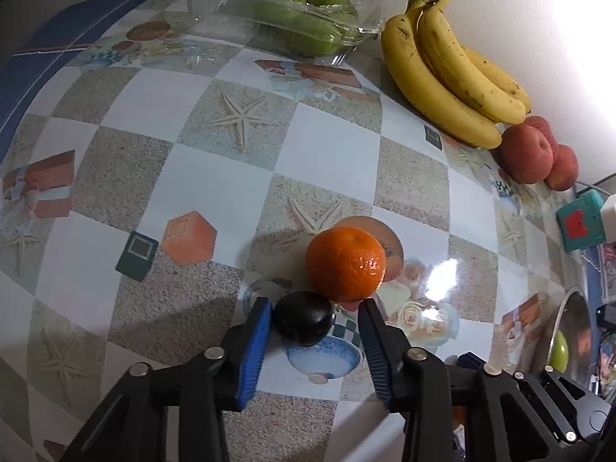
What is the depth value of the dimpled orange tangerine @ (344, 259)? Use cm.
11.6 cm
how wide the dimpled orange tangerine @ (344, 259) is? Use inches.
1.5 in
